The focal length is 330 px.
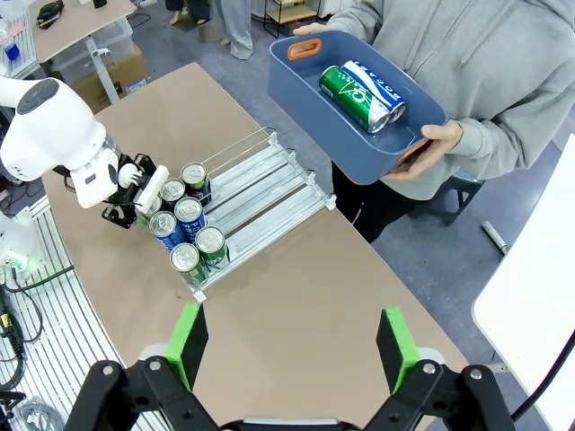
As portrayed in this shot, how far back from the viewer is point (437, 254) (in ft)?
5.71

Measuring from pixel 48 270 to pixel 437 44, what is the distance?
3.624 ft

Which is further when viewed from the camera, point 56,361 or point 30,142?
point 56,361

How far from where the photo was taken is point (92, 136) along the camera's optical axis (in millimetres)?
396

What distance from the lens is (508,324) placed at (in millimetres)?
679

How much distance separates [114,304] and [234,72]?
193.2 centimetres

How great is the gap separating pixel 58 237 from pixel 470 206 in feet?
7.15

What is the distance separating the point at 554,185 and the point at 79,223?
1.51 meters

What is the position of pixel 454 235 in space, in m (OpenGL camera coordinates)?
(1.022, -0.080, -1.795)

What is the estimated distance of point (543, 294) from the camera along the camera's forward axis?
0.72 m

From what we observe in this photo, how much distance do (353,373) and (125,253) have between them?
566mm

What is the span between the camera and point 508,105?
453 mm

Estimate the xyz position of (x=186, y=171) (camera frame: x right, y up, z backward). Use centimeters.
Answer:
(-20.3, 10.4, -62.7)

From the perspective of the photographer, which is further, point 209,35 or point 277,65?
point 209,35

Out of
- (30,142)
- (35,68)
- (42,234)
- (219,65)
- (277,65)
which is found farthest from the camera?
(219,65)

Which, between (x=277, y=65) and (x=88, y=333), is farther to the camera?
(x=88, y=333)

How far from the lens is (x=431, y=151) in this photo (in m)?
0.47

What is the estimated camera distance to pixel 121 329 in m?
0.61

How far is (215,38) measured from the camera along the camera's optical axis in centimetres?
225.4

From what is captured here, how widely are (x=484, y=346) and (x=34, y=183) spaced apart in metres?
2.96

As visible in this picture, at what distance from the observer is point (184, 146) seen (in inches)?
31.42

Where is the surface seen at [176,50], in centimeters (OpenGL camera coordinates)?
(-86.3, 134.7, -218.4)

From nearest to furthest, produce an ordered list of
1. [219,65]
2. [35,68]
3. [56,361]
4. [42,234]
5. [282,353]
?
[282,353] → [56,361] → [42,234] → [35,68] → [219,65]
